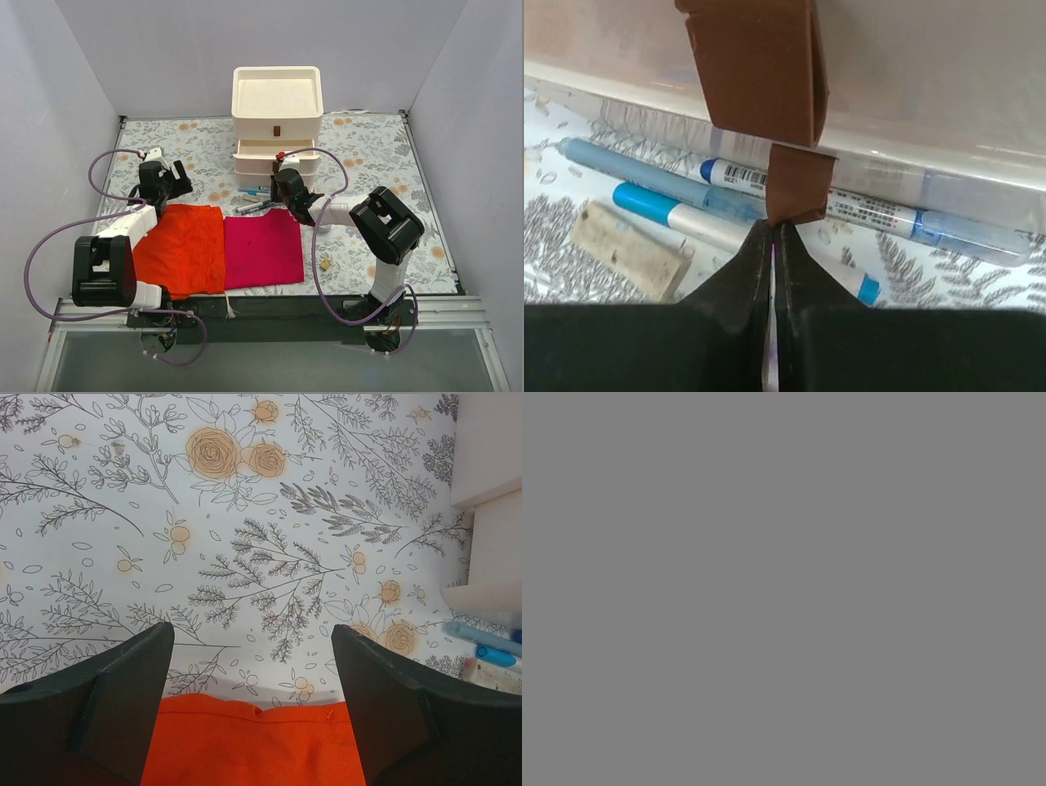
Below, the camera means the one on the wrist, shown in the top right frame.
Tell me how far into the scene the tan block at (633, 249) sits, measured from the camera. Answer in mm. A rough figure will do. 192
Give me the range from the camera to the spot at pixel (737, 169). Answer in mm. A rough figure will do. 186
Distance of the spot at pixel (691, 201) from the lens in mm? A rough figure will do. 194
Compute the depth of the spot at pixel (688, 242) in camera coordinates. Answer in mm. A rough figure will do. 198
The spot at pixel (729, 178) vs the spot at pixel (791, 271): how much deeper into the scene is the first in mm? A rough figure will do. 89
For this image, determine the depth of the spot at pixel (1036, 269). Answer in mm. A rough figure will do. 171
